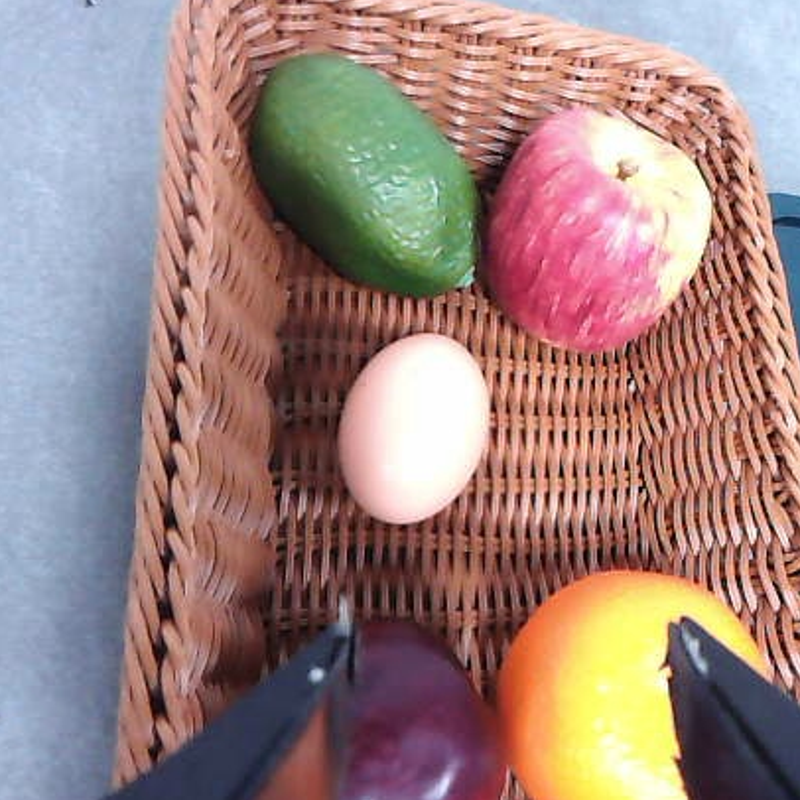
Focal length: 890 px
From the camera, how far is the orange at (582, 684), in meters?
0.231 meters, roughly.
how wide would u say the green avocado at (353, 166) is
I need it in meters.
My estimate is 0.056 meters.
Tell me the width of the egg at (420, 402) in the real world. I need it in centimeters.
Close to 4.4 centimeters.
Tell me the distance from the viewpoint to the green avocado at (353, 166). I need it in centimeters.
26.7 centimeters, roughly.
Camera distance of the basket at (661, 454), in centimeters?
The depth is 32.2 centimeters.
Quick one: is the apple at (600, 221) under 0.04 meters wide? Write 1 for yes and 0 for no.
0
